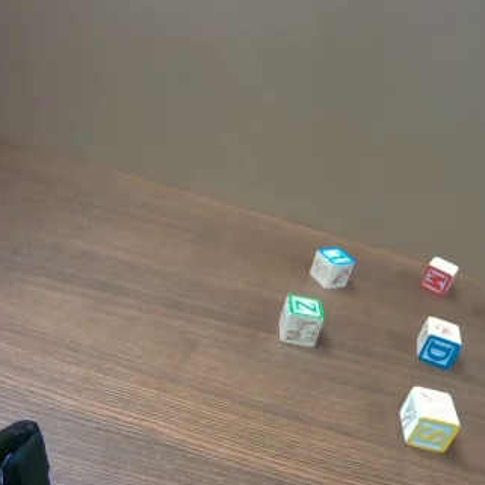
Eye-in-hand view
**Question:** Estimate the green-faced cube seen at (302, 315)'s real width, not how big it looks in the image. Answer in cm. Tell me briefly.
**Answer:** 3cm or so.

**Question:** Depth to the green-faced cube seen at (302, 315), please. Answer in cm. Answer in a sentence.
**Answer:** I'd say 40cm.

